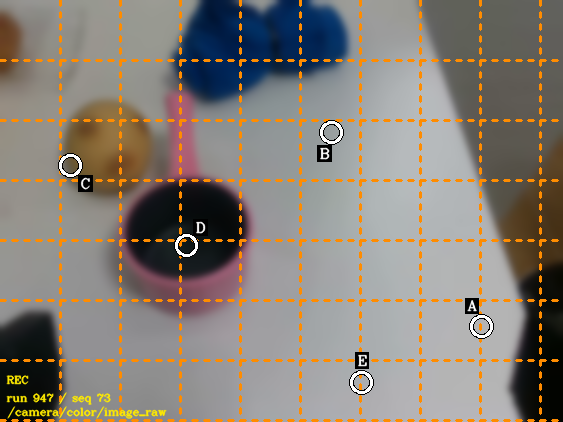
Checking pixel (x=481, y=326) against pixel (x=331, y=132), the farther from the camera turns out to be pixel (x=331, y=132).
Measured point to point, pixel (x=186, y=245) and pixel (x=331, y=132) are 158 mm apart.
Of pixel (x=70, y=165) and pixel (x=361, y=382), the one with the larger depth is pixel (x=70, y=165).
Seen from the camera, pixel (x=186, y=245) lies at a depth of 373 mm.
